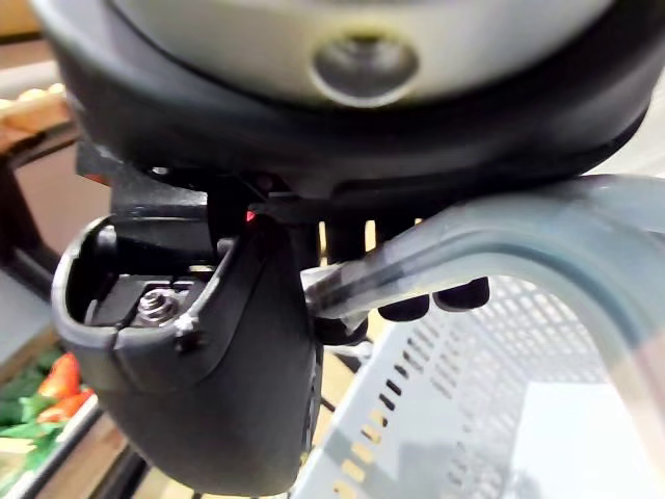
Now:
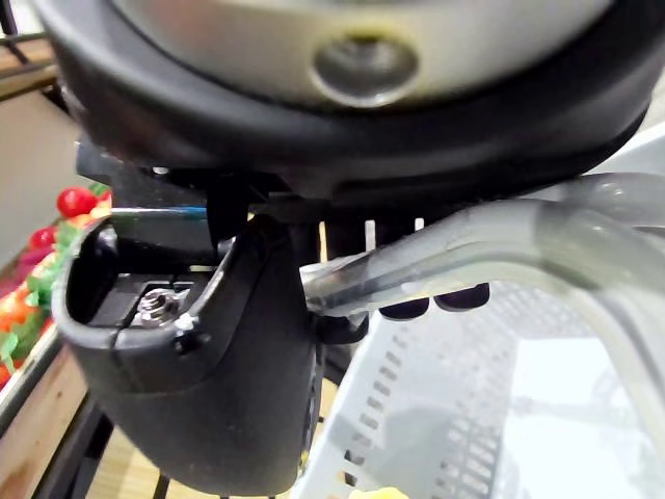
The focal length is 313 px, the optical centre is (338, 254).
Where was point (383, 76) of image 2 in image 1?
on the gripper
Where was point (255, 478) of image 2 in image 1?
on the gripper
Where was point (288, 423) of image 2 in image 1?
on the gripper
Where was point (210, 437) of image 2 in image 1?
on the gripper
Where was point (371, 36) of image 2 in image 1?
on the gripper
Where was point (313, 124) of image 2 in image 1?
moved
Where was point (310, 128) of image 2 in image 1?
moved
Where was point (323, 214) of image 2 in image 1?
on the gripper
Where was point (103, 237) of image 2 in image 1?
on the gripper
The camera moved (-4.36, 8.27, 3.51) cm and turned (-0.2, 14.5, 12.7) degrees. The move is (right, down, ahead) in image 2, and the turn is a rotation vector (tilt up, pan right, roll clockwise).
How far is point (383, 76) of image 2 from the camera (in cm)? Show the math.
Same point in image 1: it moves with the camera, so can't triangulate
Estimated depth ≈ 4.5 cm
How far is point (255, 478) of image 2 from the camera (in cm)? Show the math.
Same point in image 1: it moves with the camera, so can't triangulate
Estimated depth ≈ 7.9 cm
